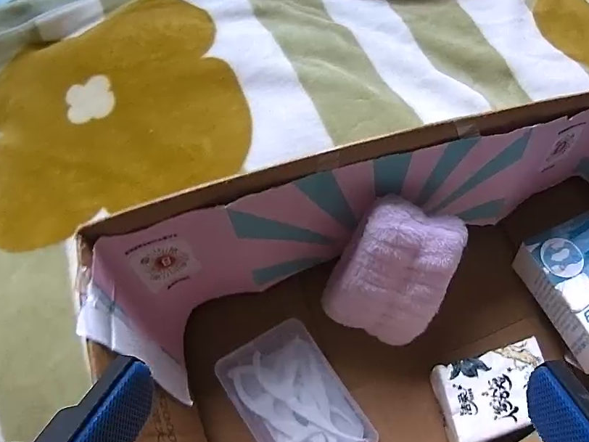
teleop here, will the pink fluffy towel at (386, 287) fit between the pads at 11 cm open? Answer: Yes
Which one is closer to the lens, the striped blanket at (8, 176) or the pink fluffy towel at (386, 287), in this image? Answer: The pink fluffy towel
